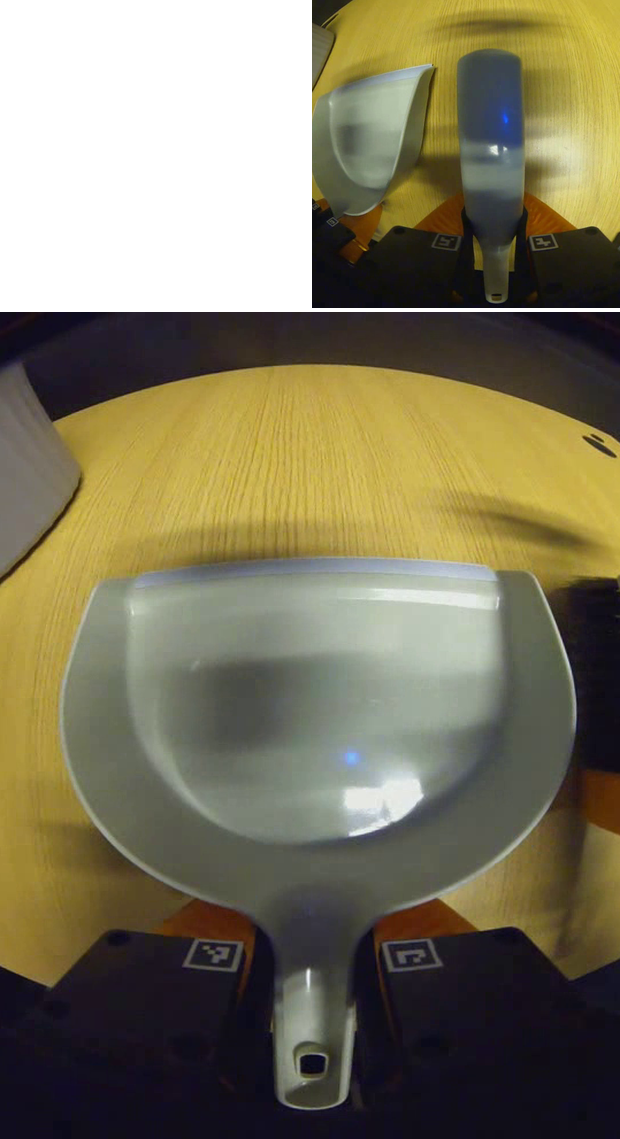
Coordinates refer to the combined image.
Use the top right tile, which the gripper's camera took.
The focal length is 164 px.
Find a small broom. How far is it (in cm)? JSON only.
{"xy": [491, 136], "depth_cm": 7.9}
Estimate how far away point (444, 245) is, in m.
0.060
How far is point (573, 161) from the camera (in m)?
0.133
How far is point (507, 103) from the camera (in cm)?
7.9
